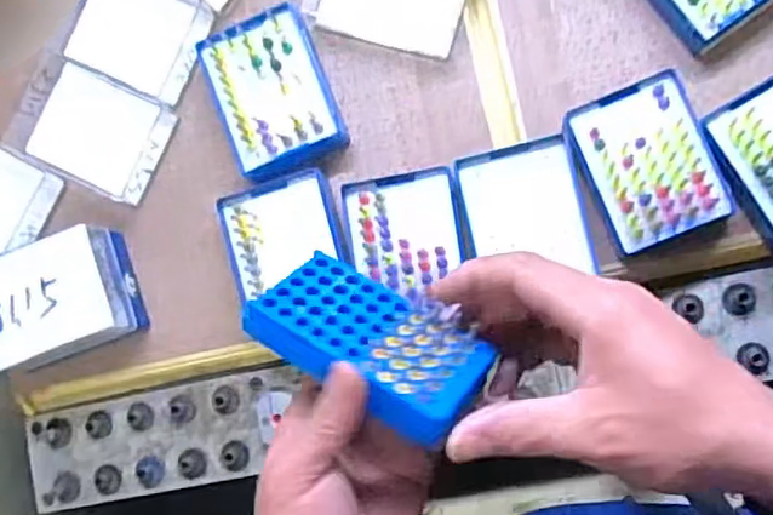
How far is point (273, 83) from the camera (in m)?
0.513
